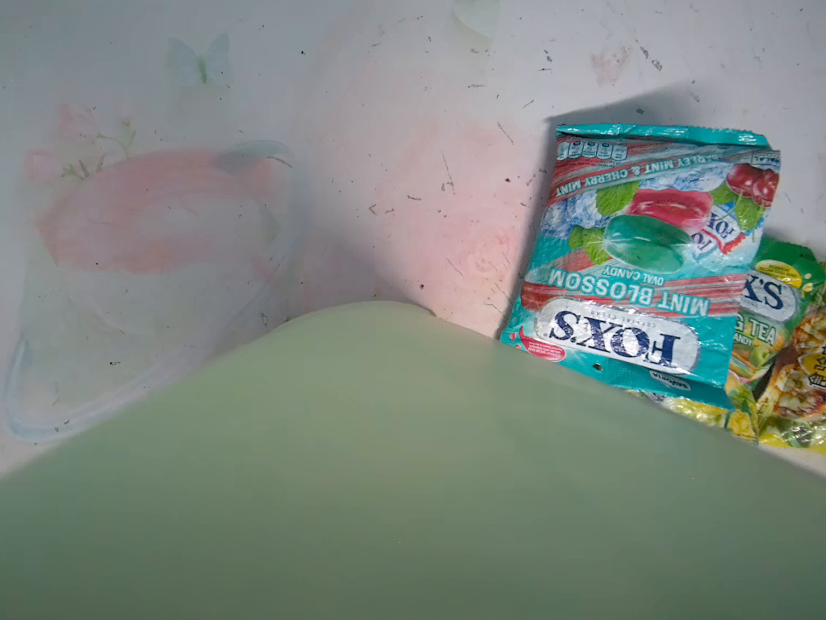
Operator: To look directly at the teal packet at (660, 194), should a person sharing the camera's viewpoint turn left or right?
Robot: right
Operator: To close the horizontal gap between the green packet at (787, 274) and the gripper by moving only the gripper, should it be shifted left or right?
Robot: right
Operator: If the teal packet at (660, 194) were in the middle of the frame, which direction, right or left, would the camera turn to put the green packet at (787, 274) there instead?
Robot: right
